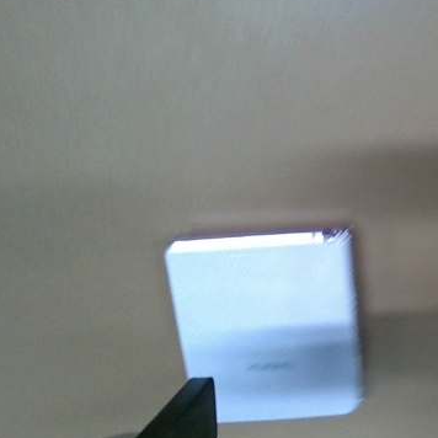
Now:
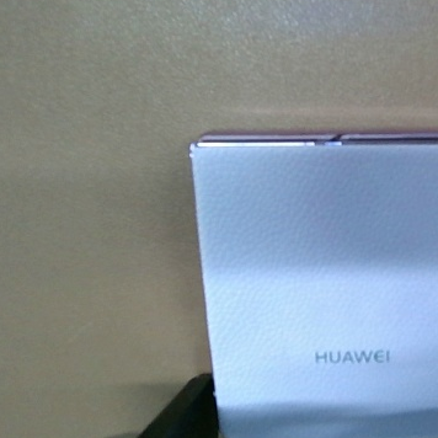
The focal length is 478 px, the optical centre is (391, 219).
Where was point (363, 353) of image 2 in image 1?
[277, 364]
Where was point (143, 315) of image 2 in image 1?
[141, 345]
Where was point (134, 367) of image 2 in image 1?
[138, 376]
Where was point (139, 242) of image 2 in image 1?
[135, 302]
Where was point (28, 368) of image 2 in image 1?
[74, 378]
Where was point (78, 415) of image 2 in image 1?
[105, 406]
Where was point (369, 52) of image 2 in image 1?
[263, 187]
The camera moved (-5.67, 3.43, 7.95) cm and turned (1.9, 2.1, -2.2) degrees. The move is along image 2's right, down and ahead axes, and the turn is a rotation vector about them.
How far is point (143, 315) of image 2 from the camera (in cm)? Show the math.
Same point in image 1: (141, 345)
Lens distortion: small
Without the rotation = (141, 345) rotated by (-1.9, -2.1, 2.2) degrees = (111, 355)
Parallax in y = 355 - 315 = 40 px
Pixels from centre = 355 - 219 = 136 px
Depth = (focal length × move down - pixels from centre × move ahead) / parallax = (478 × 3.43 - 136 × 7.95) / 40 = (1639.54 - 1081.2) / 40 = 558.34 / 40 = 14.0 cm
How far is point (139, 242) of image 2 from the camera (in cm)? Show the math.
Same point in image 1: (135, 302)
Lens distortion: small
Without the rotation = (135, 302) rotated by (-1.9, -2.1, 2.2) degrees = (107, 310)
Parallax in y = 310 - 242 = 68 px
Pixels from centre = 310 - 219 = 91 px
Depth = (focal length × move down - pixels from centre × move ahead) / parallax = (478 × 3.43 - 91 × 7.95) / 68 = (1639.54 - 723.45) / 68 = 916.09 / 68 = 13.5 cm
